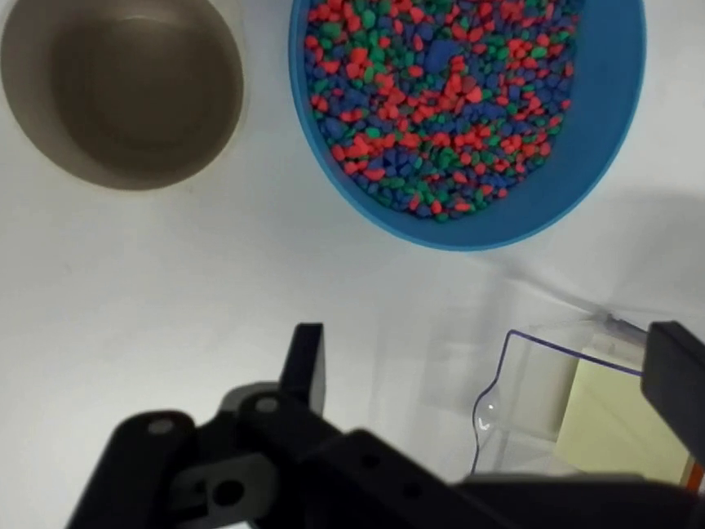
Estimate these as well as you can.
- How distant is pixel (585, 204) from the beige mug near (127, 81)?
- about 27.1 cm
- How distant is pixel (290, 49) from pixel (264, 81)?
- about 6.7 cm
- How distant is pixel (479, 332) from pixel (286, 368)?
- about 26.4 cm
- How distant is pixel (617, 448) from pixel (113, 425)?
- about 29.5 cm
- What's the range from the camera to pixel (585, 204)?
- about 37.2 cm
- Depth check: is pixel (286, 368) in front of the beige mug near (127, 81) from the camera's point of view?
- yes
